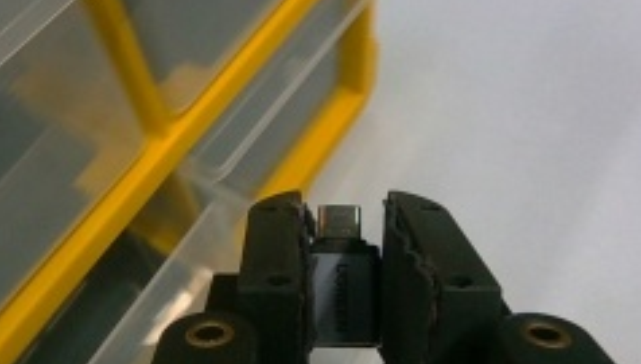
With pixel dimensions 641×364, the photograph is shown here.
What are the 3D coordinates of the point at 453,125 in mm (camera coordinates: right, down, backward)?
(75, -31, -339)

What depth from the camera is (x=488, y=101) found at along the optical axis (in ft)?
1.14

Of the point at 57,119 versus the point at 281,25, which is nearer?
the point at 57,119

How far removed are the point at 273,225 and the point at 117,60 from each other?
0.286ft

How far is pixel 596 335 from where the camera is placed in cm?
27.3

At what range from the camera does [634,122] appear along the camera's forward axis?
0.34m

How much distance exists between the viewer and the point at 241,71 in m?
0.21

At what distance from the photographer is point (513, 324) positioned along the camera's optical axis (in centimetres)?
7.4

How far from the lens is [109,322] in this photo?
27.4cm

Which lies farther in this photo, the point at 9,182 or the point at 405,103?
the point at 405,103

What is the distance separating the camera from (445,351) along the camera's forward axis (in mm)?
77

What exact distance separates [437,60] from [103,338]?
248 millimetres

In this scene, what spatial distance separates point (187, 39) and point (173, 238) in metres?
0.12

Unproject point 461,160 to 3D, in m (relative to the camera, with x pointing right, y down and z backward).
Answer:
(0.077, -0.011, -0.326)

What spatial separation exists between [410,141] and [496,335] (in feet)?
0.87

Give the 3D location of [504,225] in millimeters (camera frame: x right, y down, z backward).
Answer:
(94, 23, -305)

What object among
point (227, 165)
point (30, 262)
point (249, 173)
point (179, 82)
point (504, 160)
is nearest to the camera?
point (30, 262)

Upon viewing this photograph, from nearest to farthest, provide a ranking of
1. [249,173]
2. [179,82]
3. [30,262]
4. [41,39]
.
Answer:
[41,39], [30,262], [179,82], [249,173]

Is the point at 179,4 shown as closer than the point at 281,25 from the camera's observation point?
Yes

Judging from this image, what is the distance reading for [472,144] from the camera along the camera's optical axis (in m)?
0.33

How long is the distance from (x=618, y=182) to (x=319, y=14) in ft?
0.61

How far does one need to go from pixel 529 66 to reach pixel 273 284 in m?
0.32

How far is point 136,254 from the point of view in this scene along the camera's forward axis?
284mm
